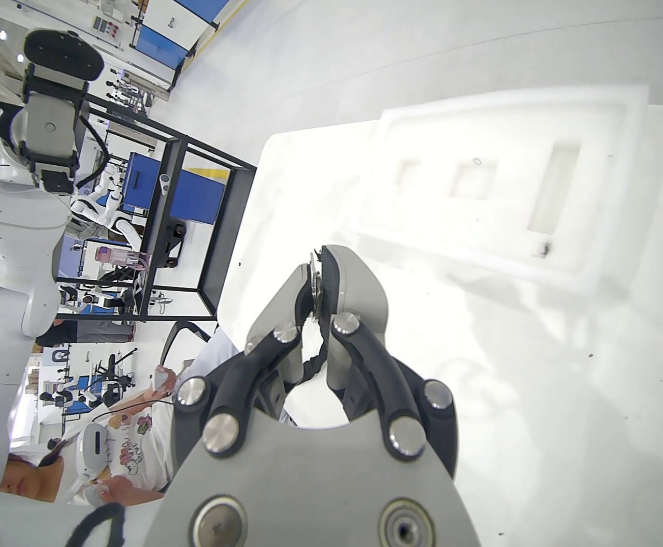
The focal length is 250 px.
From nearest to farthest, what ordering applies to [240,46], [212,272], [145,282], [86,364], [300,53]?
[145,282]
[212,272]
[300,53]
[240,46]
[86,364]

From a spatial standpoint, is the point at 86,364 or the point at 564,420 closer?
the point at 564,420

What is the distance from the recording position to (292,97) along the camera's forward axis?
1.786m

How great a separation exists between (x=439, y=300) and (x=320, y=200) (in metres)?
0.313

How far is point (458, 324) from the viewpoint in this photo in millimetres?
308

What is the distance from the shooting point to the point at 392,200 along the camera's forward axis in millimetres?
361

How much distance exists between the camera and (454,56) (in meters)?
0.985

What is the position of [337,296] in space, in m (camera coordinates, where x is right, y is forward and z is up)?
(0.006, 0.104, -0.014)

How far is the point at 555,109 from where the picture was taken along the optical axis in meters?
0.231

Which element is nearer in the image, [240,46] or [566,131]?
[566,131]

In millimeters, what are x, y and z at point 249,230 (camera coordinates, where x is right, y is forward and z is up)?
(-213, 715, 95)

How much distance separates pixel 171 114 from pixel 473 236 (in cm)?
600.6

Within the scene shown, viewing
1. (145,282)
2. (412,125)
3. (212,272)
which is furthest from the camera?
(212,272)

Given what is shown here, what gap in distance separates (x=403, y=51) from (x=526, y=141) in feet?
4.312

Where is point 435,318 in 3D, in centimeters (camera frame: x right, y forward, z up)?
(15.3, 32.9, -7.6)

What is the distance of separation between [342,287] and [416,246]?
24.3 cm

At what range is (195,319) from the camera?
1143mm

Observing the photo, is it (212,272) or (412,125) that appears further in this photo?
(212,272)

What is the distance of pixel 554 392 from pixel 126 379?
578.8cm

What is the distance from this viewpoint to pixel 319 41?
166.6 centimetres

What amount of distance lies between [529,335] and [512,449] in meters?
0.127

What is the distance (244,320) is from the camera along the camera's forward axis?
26.27 inches

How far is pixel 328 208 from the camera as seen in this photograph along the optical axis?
1.647ft
